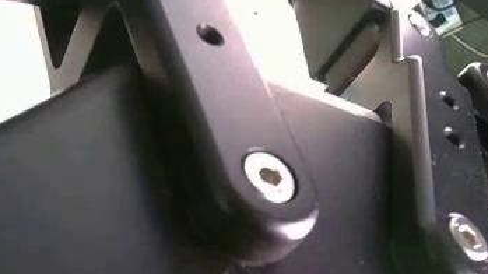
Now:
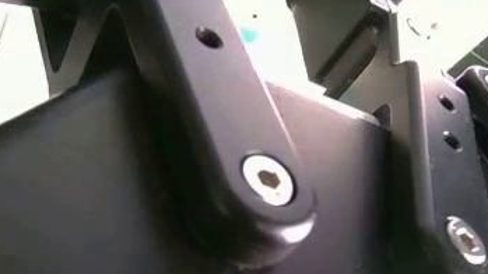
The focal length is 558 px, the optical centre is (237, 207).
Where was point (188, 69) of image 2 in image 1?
moved
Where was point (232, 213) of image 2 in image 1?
moved
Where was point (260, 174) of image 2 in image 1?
moved
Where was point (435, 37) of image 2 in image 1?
out of view
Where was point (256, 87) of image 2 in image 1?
moved
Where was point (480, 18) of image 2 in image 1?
out of view
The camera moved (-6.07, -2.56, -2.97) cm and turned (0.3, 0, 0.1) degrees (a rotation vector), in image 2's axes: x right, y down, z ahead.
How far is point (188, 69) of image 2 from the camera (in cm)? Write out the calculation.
Match in image 1: it moved, so can't triangulate
Estimated depth ≈ 8.1 cm
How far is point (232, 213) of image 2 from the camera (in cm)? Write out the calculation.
Match in image 1: it moved, so can't triangulate
Estimated depth ≈ 7.0 cm
